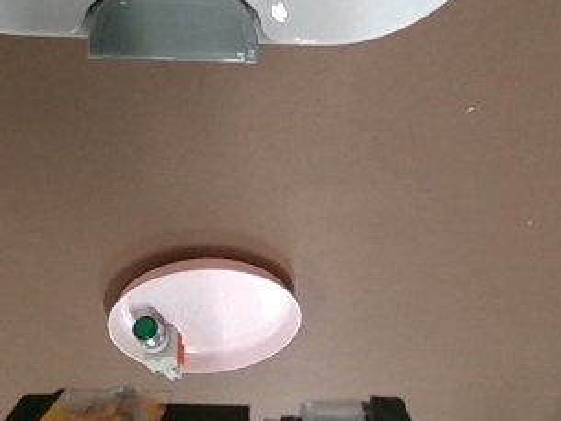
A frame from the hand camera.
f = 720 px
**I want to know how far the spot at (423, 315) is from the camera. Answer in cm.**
74.4 cm from the camera.

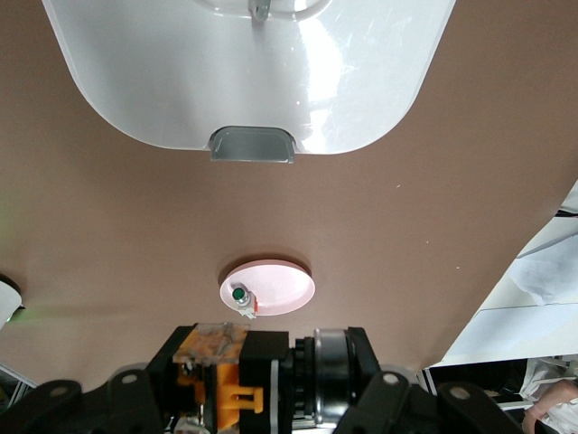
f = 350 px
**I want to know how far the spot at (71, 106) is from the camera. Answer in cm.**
38.9 cm from the camera.

